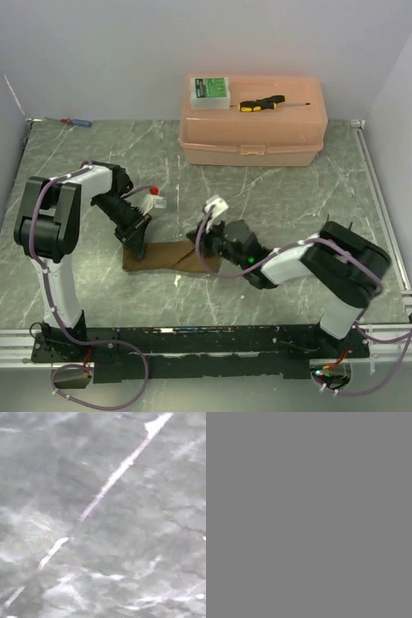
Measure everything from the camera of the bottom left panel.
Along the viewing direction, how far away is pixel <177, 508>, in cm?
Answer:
29.8cm
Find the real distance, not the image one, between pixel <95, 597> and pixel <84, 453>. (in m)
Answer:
0.106m
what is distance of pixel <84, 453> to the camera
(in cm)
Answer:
32.8cm
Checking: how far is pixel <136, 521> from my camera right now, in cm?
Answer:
29.7cm
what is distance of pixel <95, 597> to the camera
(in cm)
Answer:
27.2cm
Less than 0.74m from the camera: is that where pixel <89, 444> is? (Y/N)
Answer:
Y
